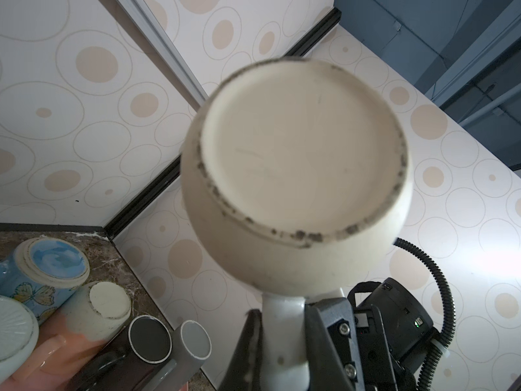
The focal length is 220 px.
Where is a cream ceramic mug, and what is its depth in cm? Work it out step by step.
Pixel: (257, 151)
Edges: (211, 255), (411, 170)
Size in the image = sqrt((411 - 211)**2 + (255 - 170)**2) = 217 px
Physical size ~ 5.9 cm
Depth = focal length * physical size / size in the image = 220 * 5.9 / 217 = 6.0 cm
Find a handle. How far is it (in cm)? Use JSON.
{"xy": [44, 351], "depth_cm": 27.0}
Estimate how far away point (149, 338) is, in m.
0.349
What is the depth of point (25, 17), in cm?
26.9
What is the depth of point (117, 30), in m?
0.341
